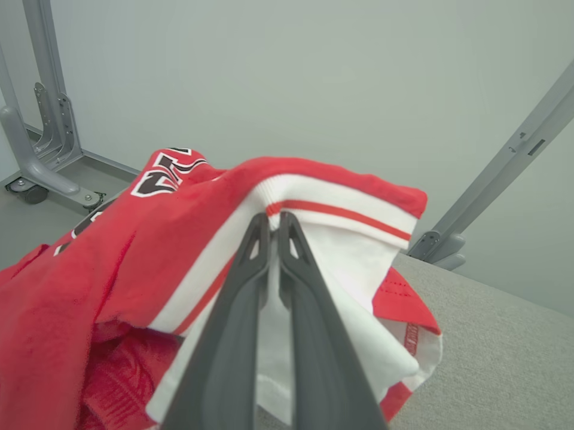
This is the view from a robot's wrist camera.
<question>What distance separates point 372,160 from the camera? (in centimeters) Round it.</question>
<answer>62cm.</answer>
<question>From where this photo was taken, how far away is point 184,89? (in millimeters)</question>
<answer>612mm.</answer>
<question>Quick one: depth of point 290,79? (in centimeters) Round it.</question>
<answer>55cm.</answer>
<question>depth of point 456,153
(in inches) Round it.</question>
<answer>23in.</answer>
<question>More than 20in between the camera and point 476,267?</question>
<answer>Yes.</answer>
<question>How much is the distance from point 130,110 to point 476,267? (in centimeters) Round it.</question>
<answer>94cm.</answer>
